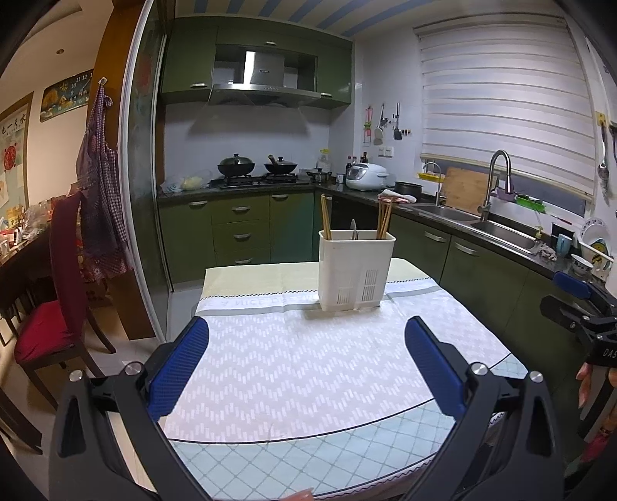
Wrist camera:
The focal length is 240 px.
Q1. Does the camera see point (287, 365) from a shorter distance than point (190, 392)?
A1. No.

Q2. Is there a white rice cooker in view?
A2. Yes.

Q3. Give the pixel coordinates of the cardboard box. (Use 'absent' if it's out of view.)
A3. absent

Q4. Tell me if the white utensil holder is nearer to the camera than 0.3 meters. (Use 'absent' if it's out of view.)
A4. No.

